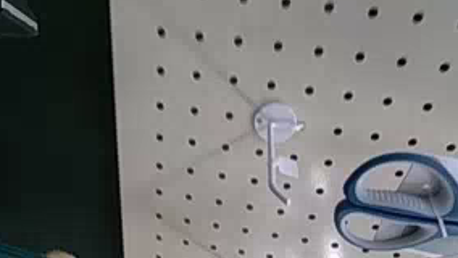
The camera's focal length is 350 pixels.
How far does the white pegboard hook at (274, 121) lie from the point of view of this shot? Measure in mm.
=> ~275 millimeters
